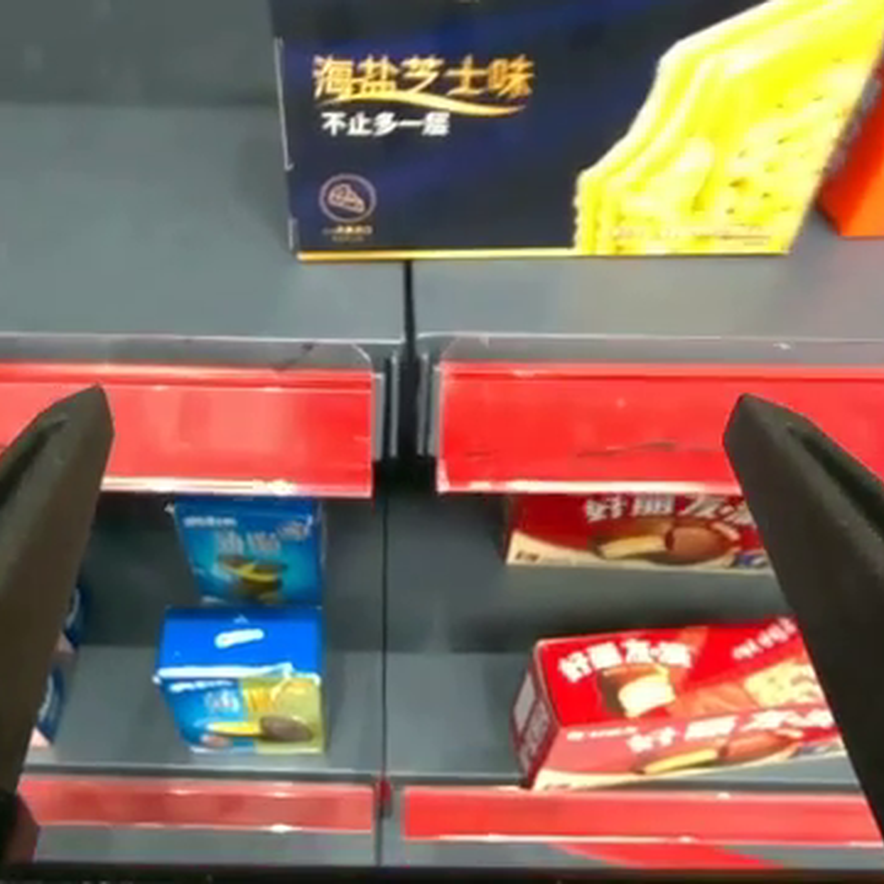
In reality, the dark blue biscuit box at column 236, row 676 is 10 centimetres wide.
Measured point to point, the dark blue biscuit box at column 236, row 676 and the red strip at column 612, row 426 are 31 centimetres apart.
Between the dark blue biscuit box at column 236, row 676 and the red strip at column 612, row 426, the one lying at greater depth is the dark blue biscuit box.
